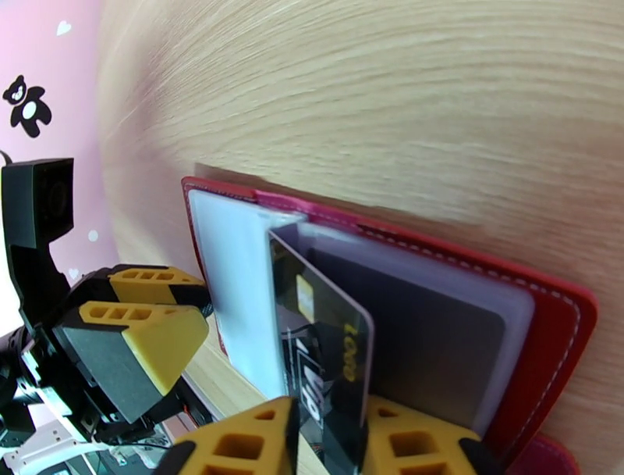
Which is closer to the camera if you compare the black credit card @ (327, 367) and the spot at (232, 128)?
Should be the black credit card @ (327, 367).
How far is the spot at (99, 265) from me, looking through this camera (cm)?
It's 55.0 centimeters away.
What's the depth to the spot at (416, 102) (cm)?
The depth is 6.0 centimeters.
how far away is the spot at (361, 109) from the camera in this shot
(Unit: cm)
I'd estimate 7.1 centimeters.
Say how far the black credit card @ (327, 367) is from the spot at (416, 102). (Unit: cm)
Just about 6.8 centimeters.
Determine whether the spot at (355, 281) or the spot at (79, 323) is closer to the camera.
The spot at (355, 281), it seems.
